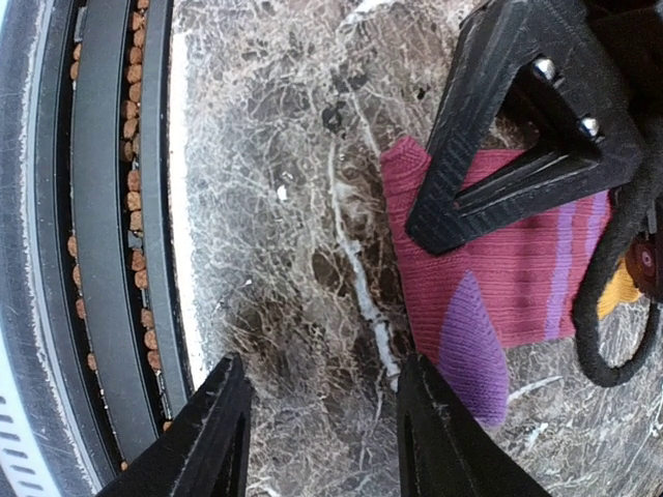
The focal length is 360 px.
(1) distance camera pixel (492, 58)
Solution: Approximately 0.075 m
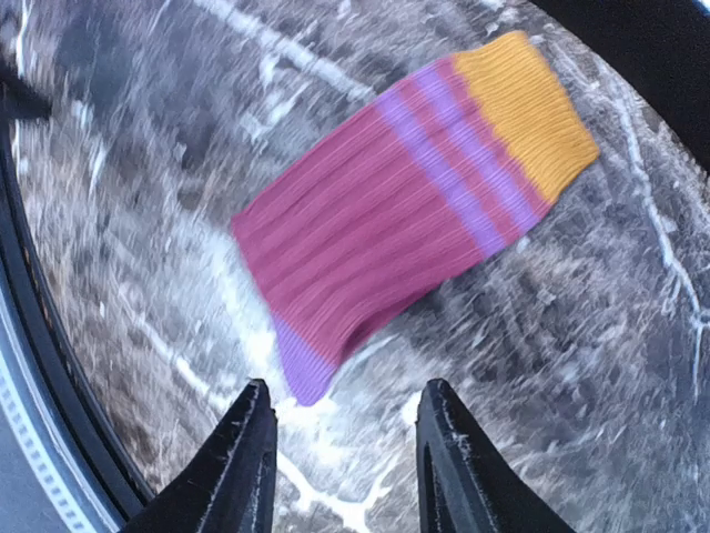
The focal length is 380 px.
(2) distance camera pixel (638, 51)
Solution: Approximately 0.129 m
